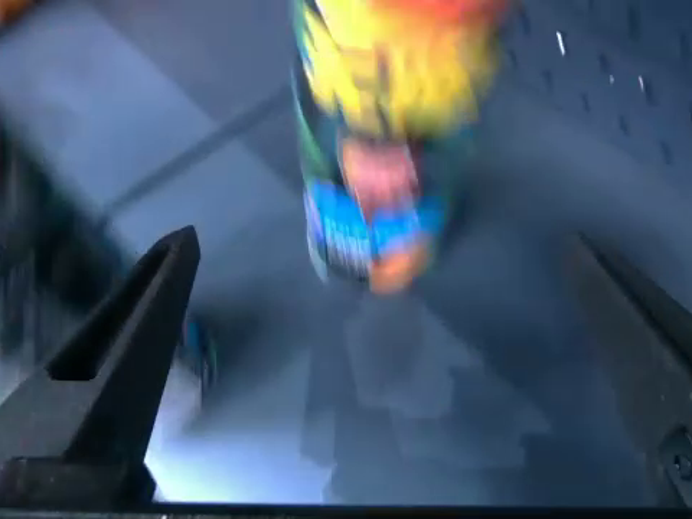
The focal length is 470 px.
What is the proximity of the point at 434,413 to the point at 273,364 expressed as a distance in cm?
7.1

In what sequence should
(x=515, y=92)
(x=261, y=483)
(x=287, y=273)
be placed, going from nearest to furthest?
1. (x=261, y=483)
2. (x=287, y=273)
3. (x=515, y=92)

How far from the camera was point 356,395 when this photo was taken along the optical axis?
200 millimetres

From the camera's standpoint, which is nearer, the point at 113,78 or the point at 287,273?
the point at 287,273

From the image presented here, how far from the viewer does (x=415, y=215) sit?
0.549 ft

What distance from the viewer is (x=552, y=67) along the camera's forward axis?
0.889ft

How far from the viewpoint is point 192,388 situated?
0.202 metres

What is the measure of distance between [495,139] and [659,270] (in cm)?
10.6

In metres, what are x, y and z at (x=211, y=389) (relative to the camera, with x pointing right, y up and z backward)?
(-0.057, -0.056, -0.202)

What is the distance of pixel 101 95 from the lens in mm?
289

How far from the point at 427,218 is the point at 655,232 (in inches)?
5.59

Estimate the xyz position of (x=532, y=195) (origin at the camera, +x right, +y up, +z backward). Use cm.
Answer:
(9.8, 3.3, -25.0)

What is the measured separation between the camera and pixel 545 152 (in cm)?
26.4

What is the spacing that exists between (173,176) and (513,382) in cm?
20.0

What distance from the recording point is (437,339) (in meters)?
0.213

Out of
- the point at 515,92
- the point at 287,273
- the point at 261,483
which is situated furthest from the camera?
the point at 515,92

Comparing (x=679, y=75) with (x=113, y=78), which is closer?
(x=679, y=75)

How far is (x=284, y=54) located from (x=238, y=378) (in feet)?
0.687

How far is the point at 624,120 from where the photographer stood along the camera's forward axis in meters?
0.259

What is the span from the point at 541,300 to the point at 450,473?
8.9 centimetres

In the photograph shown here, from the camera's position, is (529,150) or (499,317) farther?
(529,150)

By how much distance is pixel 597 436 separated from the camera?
0.193m

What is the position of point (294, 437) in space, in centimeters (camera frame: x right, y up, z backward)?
(-2.1, -7.2, -19.2)
